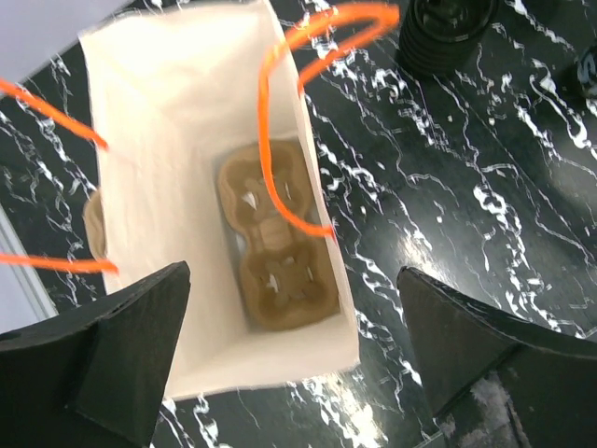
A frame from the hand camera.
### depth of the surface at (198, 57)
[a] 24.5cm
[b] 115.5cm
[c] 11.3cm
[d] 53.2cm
[a]

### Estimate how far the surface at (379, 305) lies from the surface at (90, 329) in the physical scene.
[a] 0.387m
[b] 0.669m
[a]

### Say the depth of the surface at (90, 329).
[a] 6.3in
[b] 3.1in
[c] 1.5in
[b]

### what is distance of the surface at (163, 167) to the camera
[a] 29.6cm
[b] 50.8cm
[a]

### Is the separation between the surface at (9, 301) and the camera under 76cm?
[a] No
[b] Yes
[b]

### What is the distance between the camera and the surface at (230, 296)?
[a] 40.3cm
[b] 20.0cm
[a]

